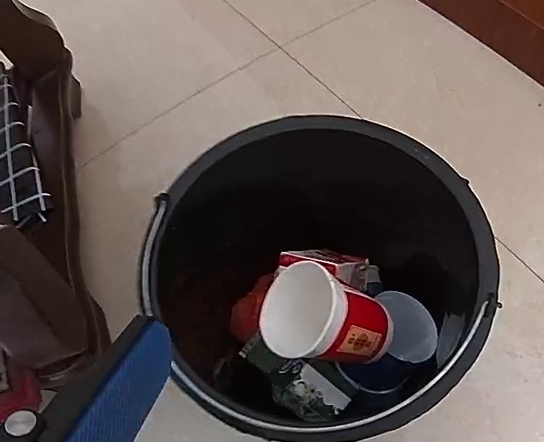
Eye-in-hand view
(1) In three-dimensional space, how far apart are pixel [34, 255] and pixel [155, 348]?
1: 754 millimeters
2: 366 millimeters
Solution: 2
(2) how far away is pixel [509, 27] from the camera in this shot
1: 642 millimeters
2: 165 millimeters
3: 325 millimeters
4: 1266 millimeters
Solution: 1
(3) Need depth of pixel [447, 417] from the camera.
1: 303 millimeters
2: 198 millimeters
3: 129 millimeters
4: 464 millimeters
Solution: 4
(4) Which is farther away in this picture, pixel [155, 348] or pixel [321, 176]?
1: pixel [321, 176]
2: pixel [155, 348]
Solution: 1
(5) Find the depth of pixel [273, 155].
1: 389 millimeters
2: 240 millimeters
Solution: 1
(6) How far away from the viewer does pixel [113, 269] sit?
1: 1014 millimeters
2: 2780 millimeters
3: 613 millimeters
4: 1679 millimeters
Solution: 3
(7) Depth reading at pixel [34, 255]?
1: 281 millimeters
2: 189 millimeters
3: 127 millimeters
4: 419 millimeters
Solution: 4
